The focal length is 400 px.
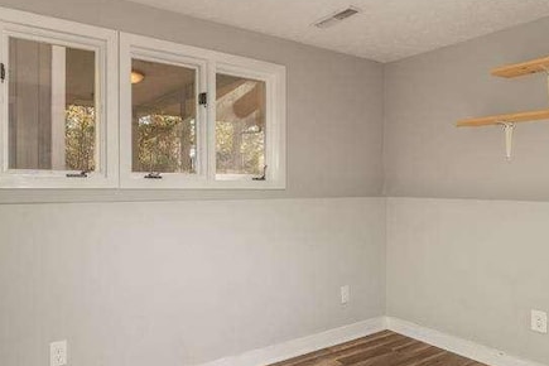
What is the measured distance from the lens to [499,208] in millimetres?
3035

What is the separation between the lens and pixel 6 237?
194cm

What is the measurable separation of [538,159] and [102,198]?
9.27ft

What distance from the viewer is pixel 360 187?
12.0 ft

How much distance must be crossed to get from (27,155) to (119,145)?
49cm

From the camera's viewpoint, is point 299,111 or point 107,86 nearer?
point 107,86

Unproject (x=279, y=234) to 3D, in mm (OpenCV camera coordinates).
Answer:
(29, 383, 3027)

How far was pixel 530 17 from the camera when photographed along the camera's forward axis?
9.31 feet

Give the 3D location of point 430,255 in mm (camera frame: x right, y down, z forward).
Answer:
(1266, 598, 3447)

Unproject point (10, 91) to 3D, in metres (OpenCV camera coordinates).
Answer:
(-1.40, -0.49, 2.02)

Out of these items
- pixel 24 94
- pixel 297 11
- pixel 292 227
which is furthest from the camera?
pixel 292 227

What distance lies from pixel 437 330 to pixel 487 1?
7.92 ft

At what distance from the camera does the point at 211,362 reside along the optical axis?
265 cm

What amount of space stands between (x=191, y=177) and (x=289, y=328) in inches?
55.1

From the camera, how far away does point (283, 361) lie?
297cm

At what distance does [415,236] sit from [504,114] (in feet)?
3.77

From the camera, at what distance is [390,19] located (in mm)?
2810

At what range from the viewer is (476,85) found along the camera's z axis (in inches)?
126

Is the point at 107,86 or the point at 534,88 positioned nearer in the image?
the point at 107,86

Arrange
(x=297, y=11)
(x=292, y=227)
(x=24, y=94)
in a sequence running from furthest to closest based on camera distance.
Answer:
1. (x=292, y=227)
2. (x=297, y=11)
3. (x=24, y=94)

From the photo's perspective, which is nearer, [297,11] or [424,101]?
[297,11]

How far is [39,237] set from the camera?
2029 mm

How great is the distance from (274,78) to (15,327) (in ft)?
7.57
